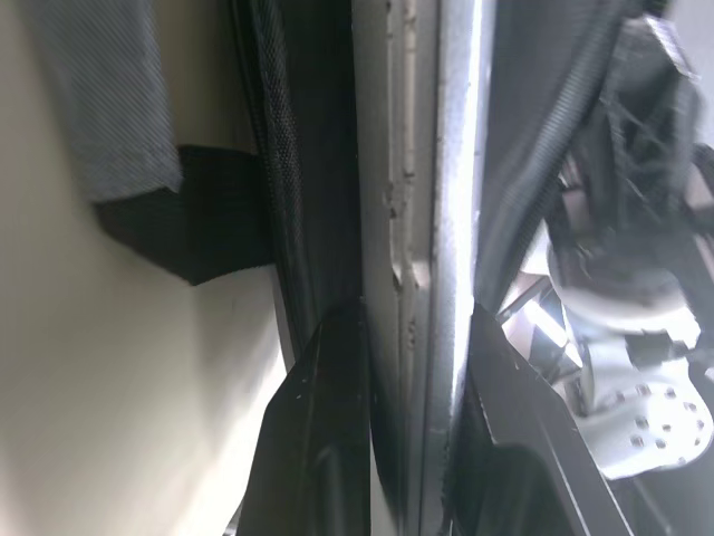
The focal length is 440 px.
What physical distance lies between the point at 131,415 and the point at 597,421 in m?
0.238

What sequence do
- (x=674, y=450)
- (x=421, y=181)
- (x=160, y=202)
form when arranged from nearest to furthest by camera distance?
(x=421, y=181)
(x=160, y=202)
(x=674, y=450)

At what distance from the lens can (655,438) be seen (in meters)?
0.229

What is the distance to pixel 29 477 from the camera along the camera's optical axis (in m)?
0.072

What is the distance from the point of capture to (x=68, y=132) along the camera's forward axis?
0.214ft

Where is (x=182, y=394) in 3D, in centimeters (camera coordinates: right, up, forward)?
(-4.2, -3.0, 10.5)

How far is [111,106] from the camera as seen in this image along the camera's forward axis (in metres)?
0.066

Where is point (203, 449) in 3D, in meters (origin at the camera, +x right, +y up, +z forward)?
(-0.043, -0.050, 0.121)

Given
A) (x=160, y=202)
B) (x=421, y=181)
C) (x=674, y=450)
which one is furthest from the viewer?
(x=674, y=450)

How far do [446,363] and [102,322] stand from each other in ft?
0.202

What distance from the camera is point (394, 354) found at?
0.203 ft

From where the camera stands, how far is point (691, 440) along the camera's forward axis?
0.225 metres

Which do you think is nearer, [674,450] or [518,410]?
[518,410]

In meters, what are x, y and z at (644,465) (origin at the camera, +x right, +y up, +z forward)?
(0.153, -0.105, 0.231)

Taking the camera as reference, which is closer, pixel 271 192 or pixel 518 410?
pixel 518 410

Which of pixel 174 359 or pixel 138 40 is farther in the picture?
pixel 174 359

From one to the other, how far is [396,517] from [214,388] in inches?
2.58

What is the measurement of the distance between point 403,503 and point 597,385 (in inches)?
8.26

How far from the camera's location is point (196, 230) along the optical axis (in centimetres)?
8.3

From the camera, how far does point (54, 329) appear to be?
0.071 meters

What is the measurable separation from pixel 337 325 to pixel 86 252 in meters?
0.044

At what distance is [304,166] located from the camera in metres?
0.082
